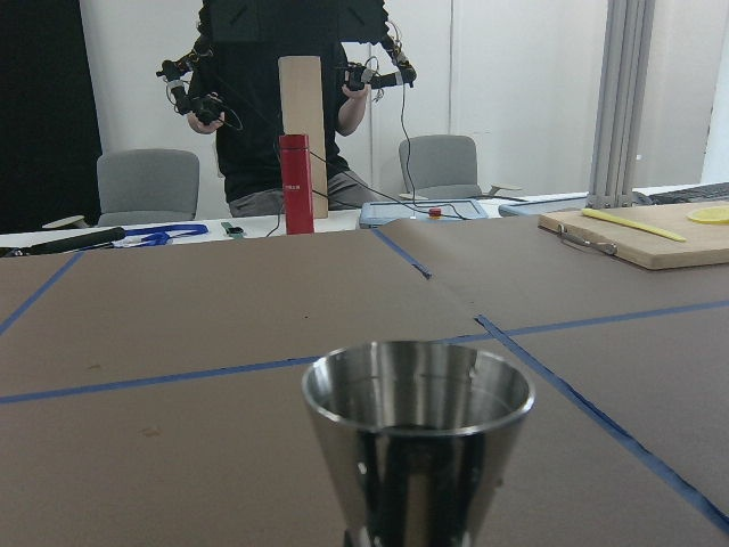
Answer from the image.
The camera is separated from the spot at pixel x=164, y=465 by 11.1 inches.
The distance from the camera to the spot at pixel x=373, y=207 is 53.0 inches.
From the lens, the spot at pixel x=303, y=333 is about 17.3 inches away.
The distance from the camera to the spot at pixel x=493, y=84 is 108.9 inches.
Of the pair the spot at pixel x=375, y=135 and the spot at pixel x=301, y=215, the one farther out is the spot at pixel x=375, y=135.
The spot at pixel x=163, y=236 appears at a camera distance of 47.0 inches.
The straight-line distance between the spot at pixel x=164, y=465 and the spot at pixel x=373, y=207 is 43.5 inches.
